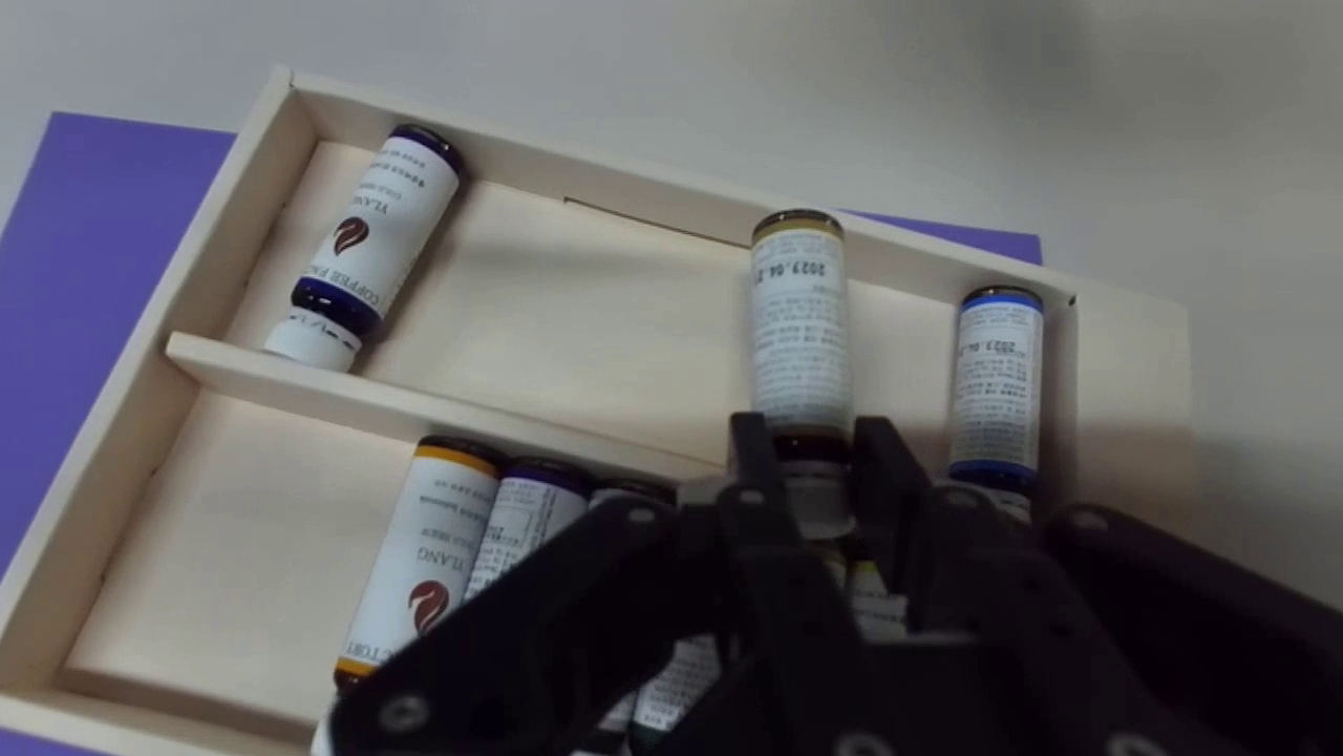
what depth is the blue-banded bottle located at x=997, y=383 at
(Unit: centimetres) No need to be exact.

Roughly 22 centimetres.

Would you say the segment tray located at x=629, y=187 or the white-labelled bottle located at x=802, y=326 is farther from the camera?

The segment tray.

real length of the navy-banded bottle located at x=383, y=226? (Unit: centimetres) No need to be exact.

Roughly 8 centimetres.

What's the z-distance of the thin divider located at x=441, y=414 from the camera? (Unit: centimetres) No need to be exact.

Roughly 20 centimetres.

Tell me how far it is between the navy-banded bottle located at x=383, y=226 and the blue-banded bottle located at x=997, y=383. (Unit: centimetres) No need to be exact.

Roughly 18 centimetres.

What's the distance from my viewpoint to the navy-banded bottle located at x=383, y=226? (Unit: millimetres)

Roughly 214 millimetres.

